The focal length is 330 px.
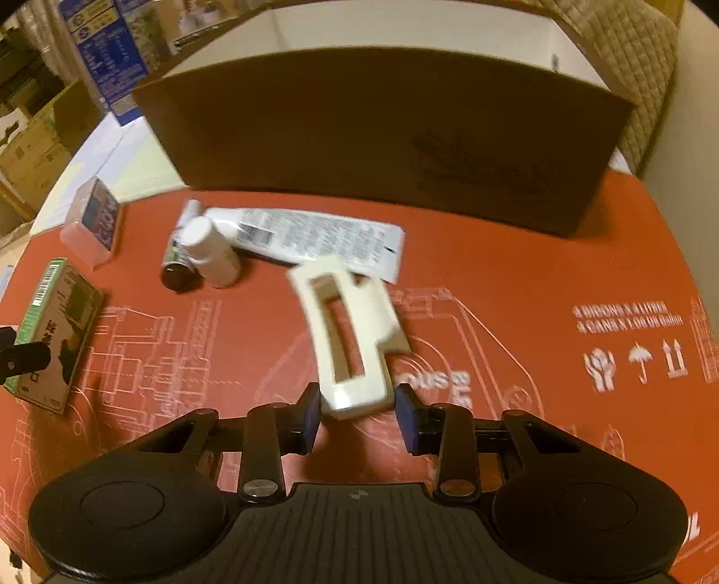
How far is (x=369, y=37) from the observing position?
30.2 centimetres

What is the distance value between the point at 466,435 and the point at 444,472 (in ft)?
0.06

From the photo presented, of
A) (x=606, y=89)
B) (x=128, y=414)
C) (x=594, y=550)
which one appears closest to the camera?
(x=594, y=550)

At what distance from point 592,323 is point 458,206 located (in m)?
0.12

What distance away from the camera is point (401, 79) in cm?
14.3

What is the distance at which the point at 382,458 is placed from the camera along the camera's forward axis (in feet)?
0.52

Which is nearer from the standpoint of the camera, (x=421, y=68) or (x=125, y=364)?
(x=421, y=68)

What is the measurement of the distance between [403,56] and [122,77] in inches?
19.31

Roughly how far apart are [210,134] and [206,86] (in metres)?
0.05

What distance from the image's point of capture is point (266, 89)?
166 mm

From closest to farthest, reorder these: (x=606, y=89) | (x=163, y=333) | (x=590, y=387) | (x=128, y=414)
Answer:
1. (x=606, y=89)
2. (x=590, y=387)
3. (x=128, y=414)
4. (x=163, y=333)

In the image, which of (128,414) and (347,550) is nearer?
(347,550)

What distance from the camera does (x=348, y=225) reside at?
0.726ft

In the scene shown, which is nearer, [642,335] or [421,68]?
[421,68]

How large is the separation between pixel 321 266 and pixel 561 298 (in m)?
0.15

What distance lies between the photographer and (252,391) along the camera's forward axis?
18.3 cm

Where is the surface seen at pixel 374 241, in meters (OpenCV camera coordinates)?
(0.010, -0.046, 0.216)

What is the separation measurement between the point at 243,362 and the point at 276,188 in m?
0.14

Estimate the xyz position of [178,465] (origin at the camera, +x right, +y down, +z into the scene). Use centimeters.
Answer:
(-3.8, 3.3, 5.9)

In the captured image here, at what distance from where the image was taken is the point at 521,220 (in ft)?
0.68

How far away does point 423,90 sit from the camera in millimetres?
146

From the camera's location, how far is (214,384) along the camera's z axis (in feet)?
0.61

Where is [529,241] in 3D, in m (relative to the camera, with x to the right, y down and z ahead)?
(0.119, -0.048, 0.210)
